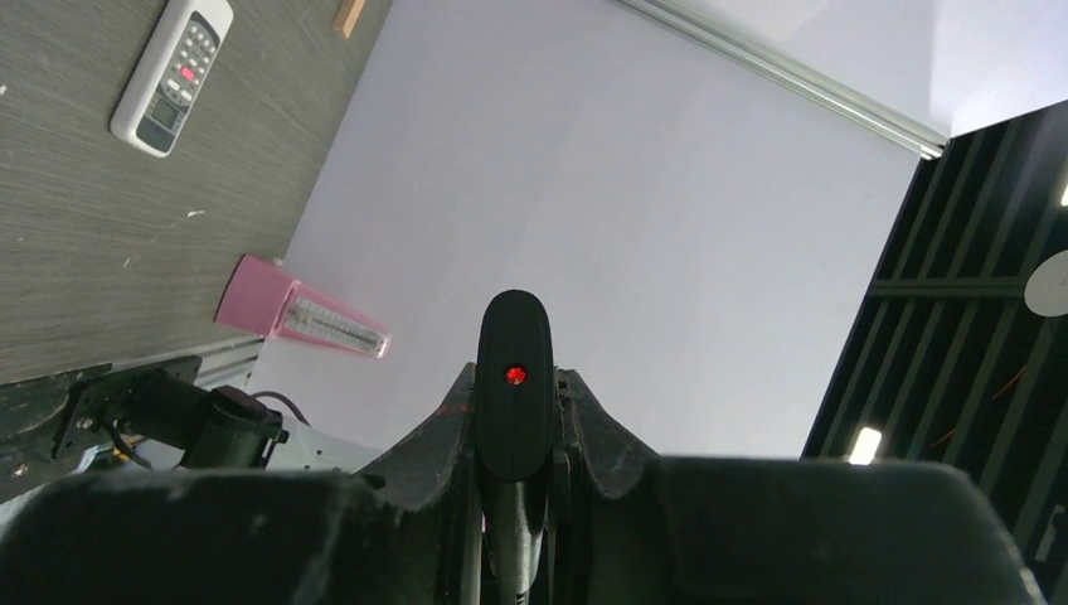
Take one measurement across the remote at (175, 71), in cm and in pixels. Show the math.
Actual size ≈ 4.5 cm
Opposite edges: (143, 55), (201, 84)
Apparent size = √((201 − 143)² + (84 − 55)²) = 65 px
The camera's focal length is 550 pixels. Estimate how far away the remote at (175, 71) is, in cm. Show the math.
Depth = focal length × actual size ÷ apparent size = 550 × 4.5 ÷ 65 = 38.1 cm
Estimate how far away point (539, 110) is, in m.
0.88
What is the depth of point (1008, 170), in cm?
210.1
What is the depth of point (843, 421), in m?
2.41
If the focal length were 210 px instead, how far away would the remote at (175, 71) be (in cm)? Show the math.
Depth = focal length × actual size ÷ apparent size = 210 × 4.5 ÷ 65 = 14.5 cm
